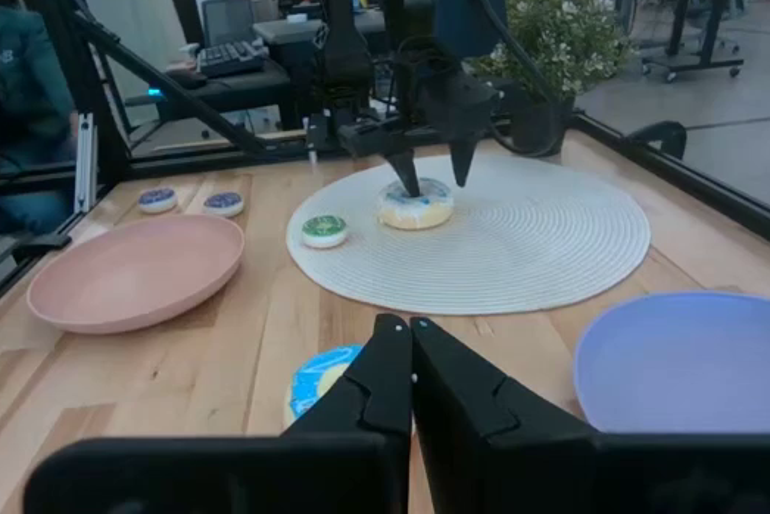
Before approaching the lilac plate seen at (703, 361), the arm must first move twenty-one centimetres to the right and eleven centimetres down.
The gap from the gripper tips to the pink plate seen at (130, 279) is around forty-three centimetres.
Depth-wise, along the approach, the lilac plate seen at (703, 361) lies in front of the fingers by sixteen centimetres.
